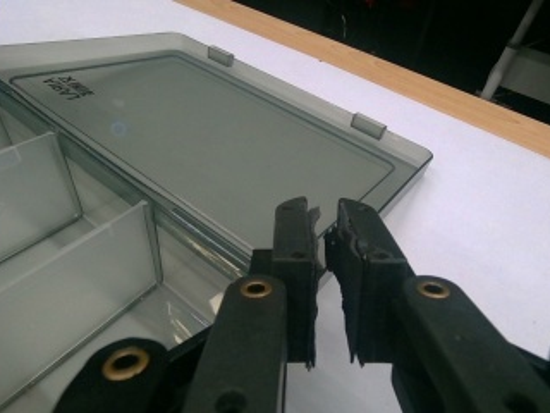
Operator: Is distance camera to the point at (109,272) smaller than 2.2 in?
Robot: No.
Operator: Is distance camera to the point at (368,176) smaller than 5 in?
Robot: No.
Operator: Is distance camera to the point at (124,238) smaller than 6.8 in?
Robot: Yes.
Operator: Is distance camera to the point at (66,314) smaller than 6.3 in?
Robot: Yes.
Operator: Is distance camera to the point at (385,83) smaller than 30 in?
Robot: Yes.
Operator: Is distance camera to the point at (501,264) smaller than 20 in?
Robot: Yes.
